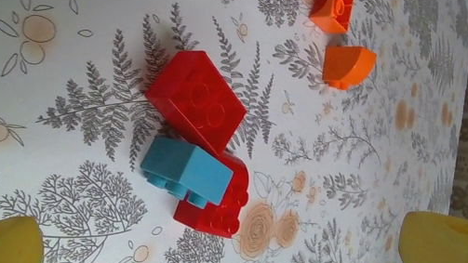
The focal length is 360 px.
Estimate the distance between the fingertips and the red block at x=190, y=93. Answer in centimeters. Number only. 9
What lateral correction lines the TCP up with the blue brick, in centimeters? left 2
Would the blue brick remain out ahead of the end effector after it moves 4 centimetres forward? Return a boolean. true
